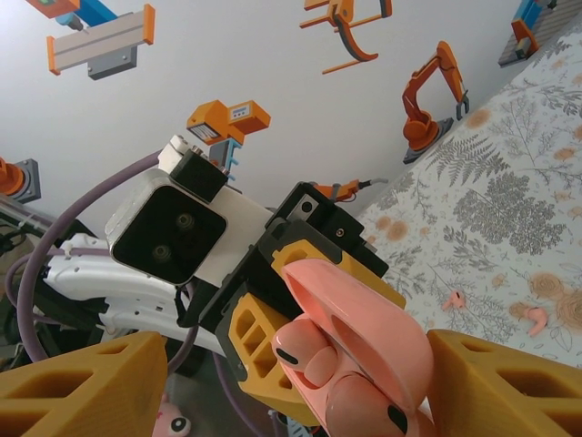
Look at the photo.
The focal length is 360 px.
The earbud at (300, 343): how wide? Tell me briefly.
Measured across, the earbud at (300, 343) comes to 1.4 cm.
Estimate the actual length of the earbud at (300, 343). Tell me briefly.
Tip to tip, the earbud at (300, 343) measures about 2.1 cm.
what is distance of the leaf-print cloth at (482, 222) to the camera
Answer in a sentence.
The photo places the leaf-print cloth at (482, 222) at a depth of 49.8 cm.
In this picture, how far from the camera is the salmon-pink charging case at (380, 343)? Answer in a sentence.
The z-distance from the camera to the salmon-pink charging case at (380, 343) is 7.8 cm.
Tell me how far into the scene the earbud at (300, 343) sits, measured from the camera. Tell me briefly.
The depth of the earbud at (300, 343) is 10.8 cm.
